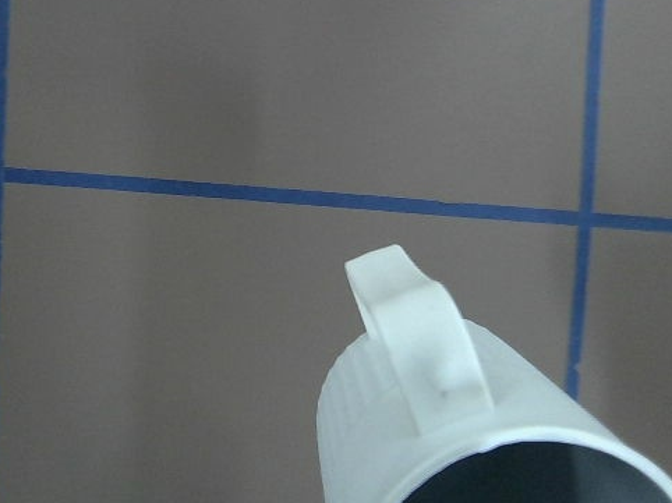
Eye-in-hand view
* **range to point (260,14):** 42.5 centimeters.
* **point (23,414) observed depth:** 43.5 centimeters.
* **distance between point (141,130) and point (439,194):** 20.6 centimeters.
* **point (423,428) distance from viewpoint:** 15.9 centimeters.
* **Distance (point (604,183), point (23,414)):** 42.7 centimeters.
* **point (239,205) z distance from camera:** 43.5 centimeters.
